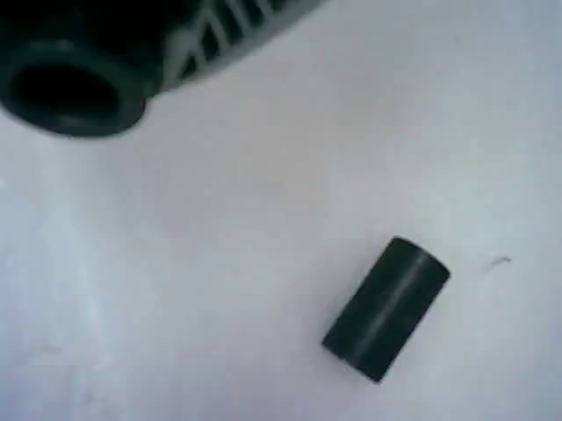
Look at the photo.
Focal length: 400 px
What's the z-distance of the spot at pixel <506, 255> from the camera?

0.188 metres

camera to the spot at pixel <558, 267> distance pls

0.182 metres

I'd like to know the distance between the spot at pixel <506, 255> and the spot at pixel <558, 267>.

0.022 metres

